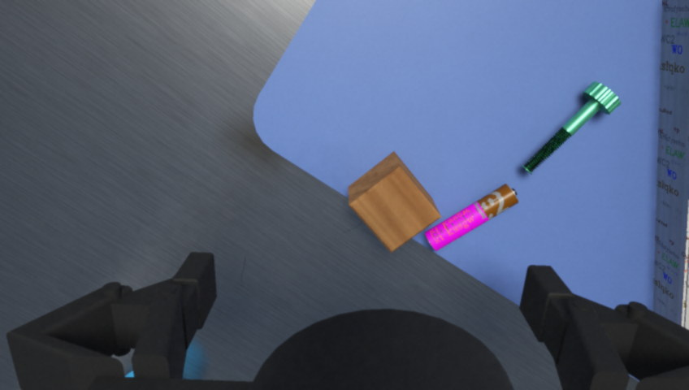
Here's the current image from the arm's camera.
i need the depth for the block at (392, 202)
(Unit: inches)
7.6 inches
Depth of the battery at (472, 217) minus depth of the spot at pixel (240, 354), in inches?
-1.6 inches
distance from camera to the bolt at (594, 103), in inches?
7.7 inches
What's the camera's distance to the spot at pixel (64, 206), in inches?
8.8 inches
